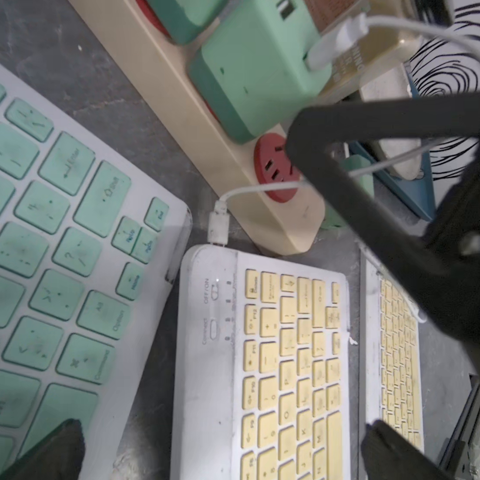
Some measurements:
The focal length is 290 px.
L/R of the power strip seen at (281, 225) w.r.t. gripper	right
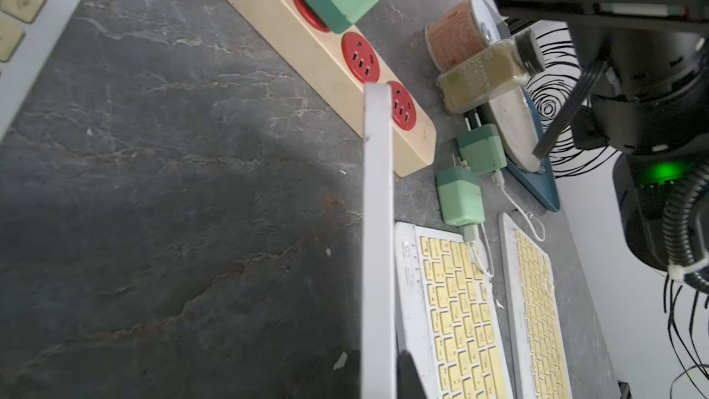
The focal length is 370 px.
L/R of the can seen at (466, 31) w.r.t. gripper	right
